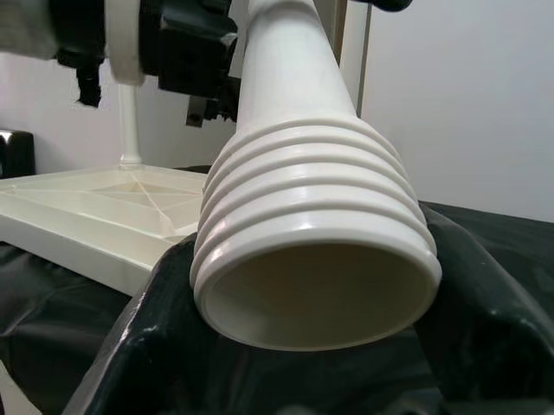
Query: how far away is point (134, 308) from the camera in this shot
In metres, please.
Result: 0.06 metres.
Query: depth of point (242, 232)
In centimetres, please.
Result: 6 centimetres.
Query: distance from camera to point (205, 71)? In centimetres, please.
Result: 15 centimetres.
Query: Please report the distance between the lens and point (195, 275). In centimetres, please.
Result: 6 centimetres.
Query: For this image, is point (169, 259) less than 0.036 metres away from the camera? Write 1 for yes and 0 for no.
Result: 0
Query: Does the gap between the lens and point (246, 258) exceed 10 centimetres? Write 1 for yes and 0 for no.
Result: 0
